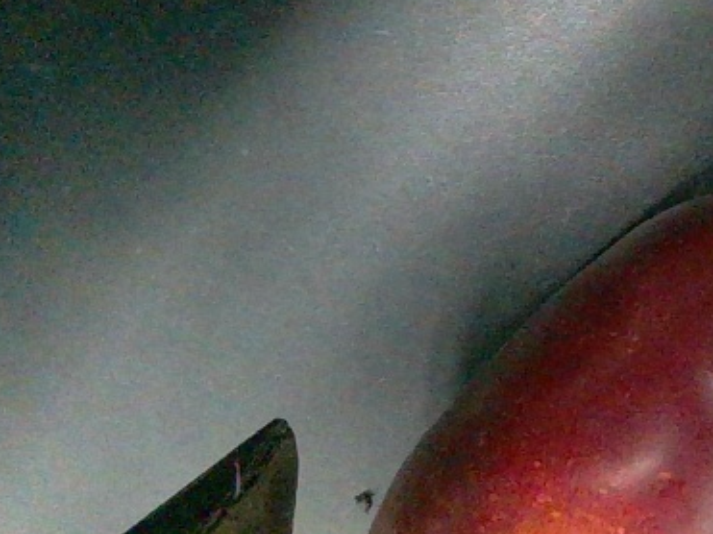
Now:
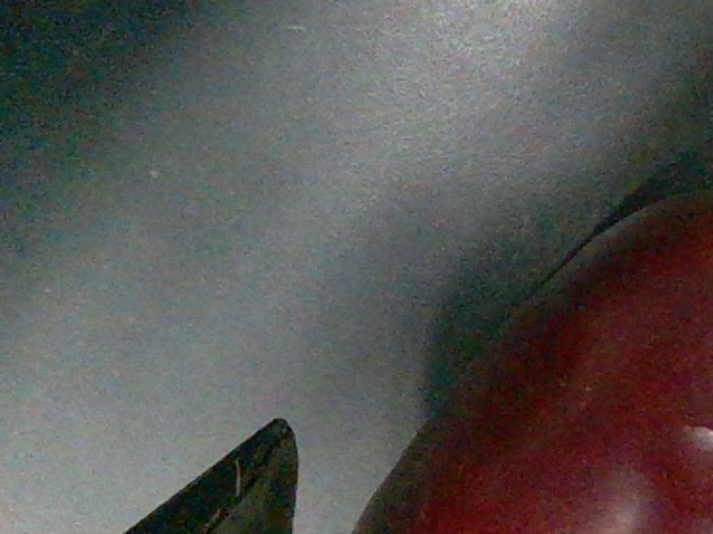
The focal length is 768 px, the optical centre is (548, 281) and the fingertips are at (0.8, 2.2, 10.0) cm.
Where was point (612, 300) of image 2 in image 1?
[657, 269]
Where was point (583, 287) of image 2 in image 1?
[634, 257]
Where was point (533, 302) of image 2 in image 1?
[588, 271]
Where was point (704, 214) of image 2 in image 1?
out of view
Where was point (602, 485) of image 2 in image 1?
[638, 418]
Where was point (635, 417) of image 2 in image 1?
[669, 365]
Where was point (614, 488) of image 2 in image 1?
[648, 421]
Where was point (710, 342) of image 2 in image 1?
out of view
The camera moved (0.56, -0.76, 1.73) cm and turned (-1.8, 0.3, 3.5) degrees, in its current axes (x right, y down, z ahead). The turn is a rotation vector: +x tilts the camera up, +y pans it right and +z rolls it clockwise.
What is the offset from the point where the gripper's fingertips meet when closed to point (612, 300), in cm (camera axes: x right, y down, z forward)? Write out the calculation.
Same point in image 1: (657, 269)
Lens distortion: small
With the camera's turn undone = (657, 269) rotated by (1.8, -0.3, -3.5) degrees = (651, 238)
Disparity in y = 238 - 300 = -62 px
Pixels from centre = 238 - 281 = -43 px
Depth = (focal length · move down - pixels from centre · move ahead) / disparity = (768 · (-0.76) - (-43) · 1.73) / (-62) = (-583.68 - (-74.39)) / (-62) = -509.29 / (-62) = 8.2 cm
Right of the camera = (x - centre x) · depth / focal length = (612 - 548) · 8.2 / 768 = 0.7 cm
Down from the camera = (y - centre y) · depth / focal length = (300 - 281) · 8.2 / 768 = 0.2 cm
From the fingertips = (right, down, depth) - fingertips = (0.7, 0.2, 8.2) - (0.8, 2.2, 10.0) = (-0.1, -2.0, -1.8) cm
Would the fingertips close on that exact spot? no
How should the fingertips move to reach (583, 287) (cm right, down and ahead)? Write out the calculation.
Same point in image 1: (634, 257)
Lens distortion: small
With the camera's turn undone = (634, 257) rotated by (1.8, -0.3, -3.5) degrees = (628, 228)
Disparity in y = 228 - 287 = -59 px
Pixels from centre = 228 - 281 = -53 px
Depth = (focal length · move down - pixels from centre · move ahead) / disparity = (768 · (-0.76) - (-53) · 1.73) / (-59) = (-583.68 - (-91.69)) / (-59) = -491.99 / (-59) = 8.3 cm
Right of the camera = (x - centre x) · depth / focal length = (583 - 548) · 8.3 / 768 = 0.4 cm
Down from the camera = (y - centre y) · depth / focal length = (287 - 281) · 8.3 / 768 = 0.1 cm
From the fingertips = (right, down, depth) - fingertips = (0.4, 0.1, 8.3) - (0.8, 2.2, 10.0) = (-0.4, -2.1, -1.7) cm
Would the fingertips close on that exact spot? no
